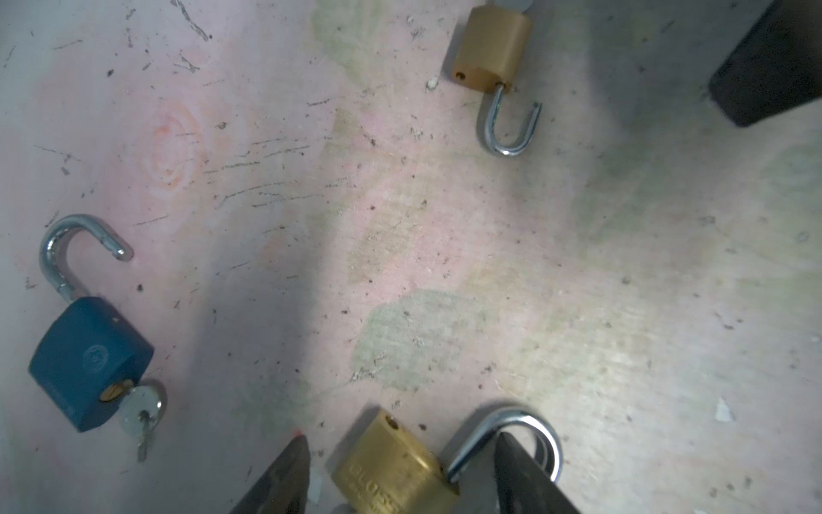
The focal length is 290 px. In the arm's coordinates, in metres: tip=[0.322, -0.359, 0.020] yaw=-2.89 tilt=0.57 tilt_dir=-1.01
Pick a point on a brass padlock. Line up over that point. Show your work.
Brass padlock: at (390, 472)
Spot straight below the gripper: (397, 448)
Error right in the picture: about -0.002 m
Error up in the picture: about -0.008 m
Picture right, in the arm's axes = (cos(yaw), sin(yaw)) = (cos(-2.89), sin(-2.89)) = (-0.969, -0.249)
Picture up, in the arm's axes = (-sin(yaw), cos(yaw)) = (0.249, -0.969)
Move = error right * picture right + error up * picture up = -0.002 * (-0.969, -0.249) + (-0.008) * (0.249, -0.969) = (0.000, 0.008) m
Target = tip + move = (0.322, -0.359) + (0.000, 0.008) = (0.322, -0.351) m
Distance to move = sqrt(0.000^2 + 0.008^2) = 0.008 m
Already lined up (within 0.02 m)? 0.008 < 0.02, so yes
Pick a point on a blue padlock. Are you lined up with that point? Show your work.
Blue padlock: at (88, 356)
Spot straight below the gripper: (397, 448)
Error right in the picture: about -0.122 m
Error up in the picture: about 0.024 m
Picture right, in the arm's axes = (cos(yaw), sin(yaw)) = (cos(-2.89), sin(-2.89)) = (-0.969, -0.249)
Picture up, in the arm's axes = (-sin(yaw), cos(yaw)) = (0.249, -0.969)
Move = error right * picture right + error up * picture up = -0.122 * (-0.969, -0.249) + 0.024 * (0.249, -0.969) = (0.124, 0.007) m
Target = tip + move = (0.322, -0.359) + (0.124, 0.007) = (0.446, -0.352) m
Distance to move = sqrt(0.124^2 + 0.007^2) = 0.124 m
Lined up (within 0.02 m)? 0.124 >= 0.02, so no
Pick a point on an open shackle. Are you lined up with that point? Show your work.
Open shackle: at (516, 412)
Spot straight below the gripper: (397, 448)
Error right in the picture: about 0.040 m
Error up in the picture: about 0.009 m
Picture right, in the arm's axes = (cos(yaw), sin(yaw)) = (cos(-2.89), sin(-2.89)) = (-0.969, -0.249)
Picture up, in the arm's axes = (-sin(yaw), cos(yaw)) = (0.249, -0.969)
Move = error right * picture right + error up * picture up = 0.040 * (-0.969, -0.249) + 0.009 * (0.249, -0.969) = (-0.037, -0.019) m
Target = tip + move = (0.322, -0.359) + (-0.037, -0.019) = (0.285, -0.378) m
Distance to move = sqrt((-0.037)^2 + (-0.019)^2) = 0.042 m
Lined up (within 0.02 m)? 0.042 >= 0.02, so no
